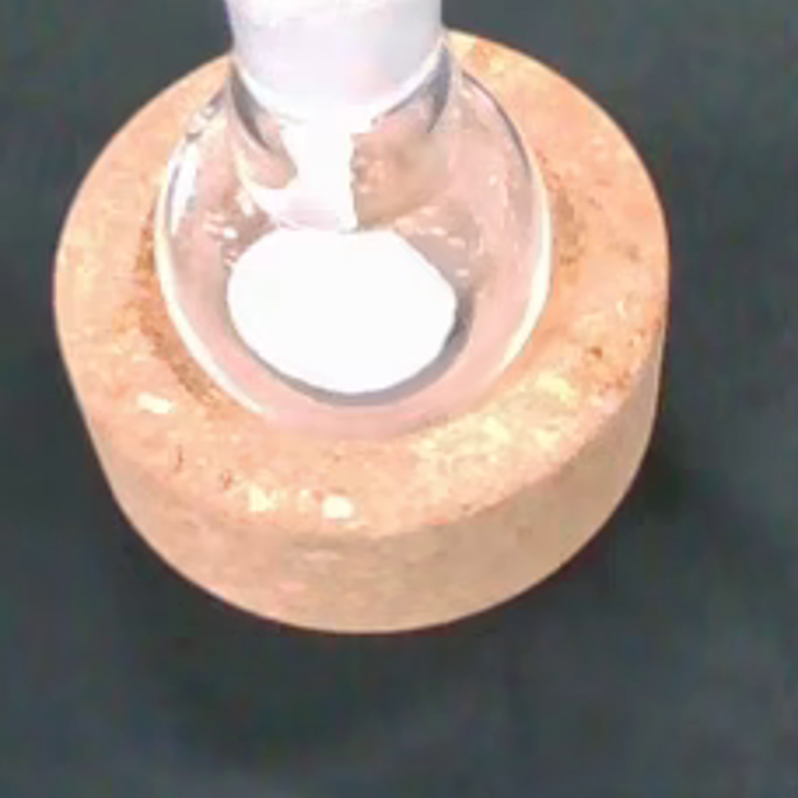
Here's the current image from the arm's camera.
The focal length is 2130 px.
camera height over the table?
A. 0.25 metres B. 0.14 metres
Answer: A. 0.25 metres
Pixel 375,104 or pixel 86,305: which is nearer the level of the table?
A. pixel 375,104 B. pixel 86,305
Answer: B. pixel 86,305
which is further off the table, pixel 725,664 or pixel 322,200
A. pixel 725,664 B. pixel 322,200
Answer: B. pixel 322,200
